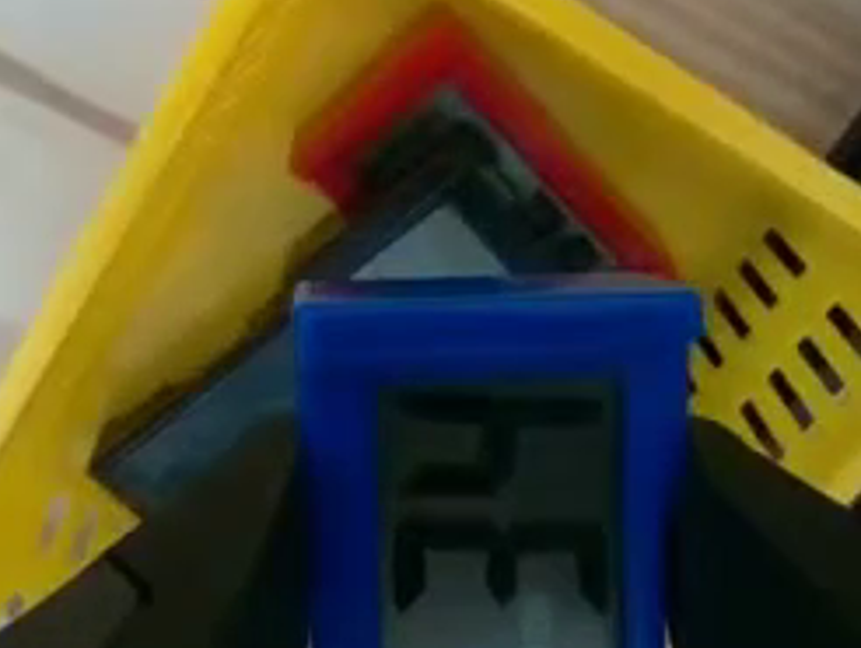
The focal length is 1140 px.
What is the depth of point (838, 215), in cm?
14.6
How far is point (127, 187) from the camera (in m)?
0.146
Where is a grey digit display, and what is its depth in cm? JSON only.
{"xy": [498, 453], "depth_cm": 9.4}
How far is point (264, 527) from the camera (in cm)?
8.0
